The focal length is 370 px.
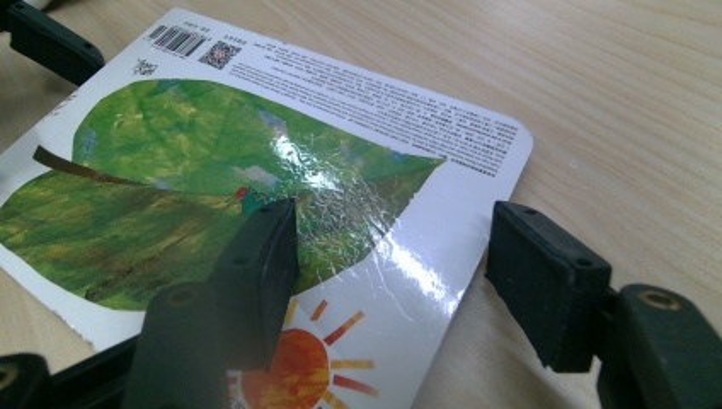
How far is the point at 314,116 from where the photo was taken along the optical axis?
141 millimetres

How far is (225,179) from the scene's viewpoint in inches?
4.61

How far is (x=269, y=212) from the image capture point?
0.291 feet

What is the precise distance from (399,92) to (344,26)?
60 mm

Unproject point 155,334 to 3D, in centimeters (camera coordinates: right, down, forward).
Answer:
(-3.1, 1.9, 5.5)

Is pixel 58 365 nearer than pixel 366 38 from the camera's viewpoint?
Yes

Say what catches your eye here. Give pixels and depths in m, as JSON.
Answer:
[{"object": "cover", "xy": [212, 171], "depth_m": 0.130}]

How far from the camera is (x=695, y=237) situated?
10.6 centimetres

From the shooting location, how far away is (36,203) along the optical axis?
13.2 centimetres

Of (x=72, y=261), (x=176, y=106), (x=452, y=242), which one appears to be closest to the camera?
(x=452, y=242)

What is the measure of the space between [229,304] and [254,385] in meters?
0.029

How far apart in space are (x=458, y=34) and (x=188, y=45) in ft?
0.399

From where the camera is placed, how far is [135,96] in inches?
6.00

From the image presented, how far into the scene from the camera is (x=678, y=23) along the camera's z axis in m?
0.148

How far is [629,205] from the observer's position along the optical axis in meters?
0.114

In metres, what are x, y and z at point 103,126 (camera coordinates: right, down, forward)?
(-0.102, -0.031, 0.146)

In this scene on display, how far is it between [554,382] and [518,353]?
10 millimetres

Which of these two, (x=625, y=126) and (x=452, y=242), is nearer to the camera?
(x=452, y=242)
